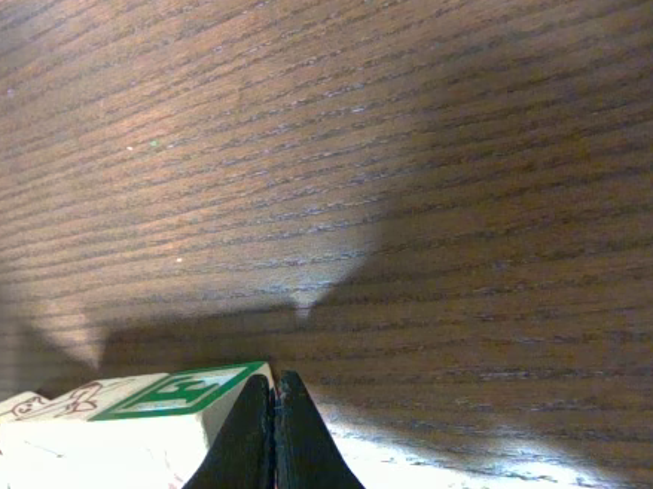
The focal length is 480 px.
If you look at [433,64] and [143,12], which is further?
[143,12]

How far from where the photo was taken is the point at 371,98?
0.095m

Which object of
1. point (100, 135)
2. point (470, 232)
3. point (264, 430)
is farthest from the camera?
point (100, 135)

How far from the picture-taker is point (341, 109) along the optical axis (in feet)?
0.319

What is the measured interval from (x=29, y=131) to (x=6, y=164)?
0.046 ft

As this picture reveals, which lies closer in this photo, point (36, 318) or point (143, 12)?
point (143, 12)

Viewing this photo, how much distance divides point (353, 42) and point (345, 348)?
62 millimetres

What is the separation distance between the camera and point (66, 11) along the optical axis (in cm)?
11.9

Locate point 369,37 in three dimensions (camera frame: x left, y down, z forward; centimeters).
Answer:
(-0.8, -4.0, 9.4)

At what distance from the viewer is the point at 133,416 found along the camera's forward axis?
8.8cm

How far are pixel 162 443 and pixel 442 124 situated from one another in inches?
3.05

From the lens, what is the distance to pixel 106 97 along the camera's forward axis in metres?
0.117

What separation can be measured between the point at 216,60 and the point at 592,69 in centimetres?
7.2

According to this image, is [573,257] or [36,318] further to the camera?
[36,318]

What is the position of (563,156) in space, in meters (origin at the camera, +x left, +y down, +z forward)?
(-0.039, -0.015, 0.086)

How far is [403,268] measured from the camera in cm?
9.7

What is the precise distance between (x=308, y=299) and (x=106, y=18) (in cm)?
8.7

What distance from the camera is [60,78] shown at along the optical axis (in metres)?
0.122

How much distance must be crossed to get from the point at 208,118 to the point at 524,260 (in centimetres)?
7.1

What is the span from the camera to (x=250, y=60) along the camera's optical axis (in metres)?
0.103

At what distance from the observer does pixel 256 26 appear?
101 millimetres

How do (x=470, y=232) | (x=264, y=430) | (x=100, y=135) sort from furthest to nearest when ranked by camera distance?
1. (x=100, y=135)
2. (x=470, y=232)
3. (x=264, y=430)

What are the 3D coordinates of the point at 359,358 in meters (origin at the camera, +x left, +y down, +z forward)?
(-0.006, 0.024, 0.102)
